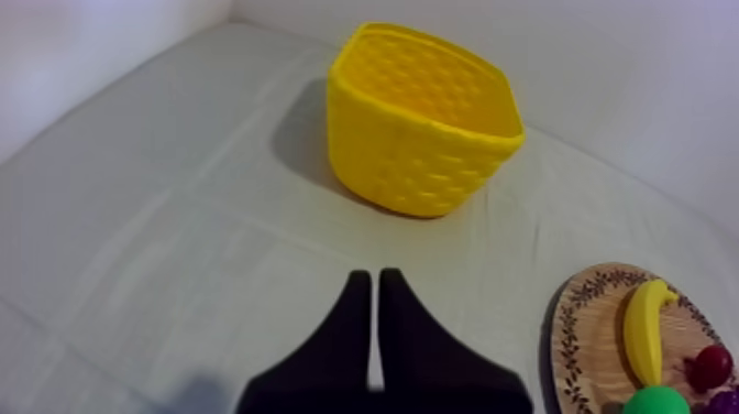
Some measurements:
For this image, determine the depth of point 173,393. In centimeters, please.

24.2 cm

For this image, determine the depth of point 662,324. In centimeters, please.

39.8 cm

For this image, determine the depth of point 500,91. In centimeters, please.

46.9 cm

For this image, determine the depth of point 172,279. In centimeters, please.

30.9 cm

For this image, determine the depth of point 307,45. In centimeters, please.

68.8 cm

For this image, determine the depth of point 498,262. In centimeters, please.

42.4 cm

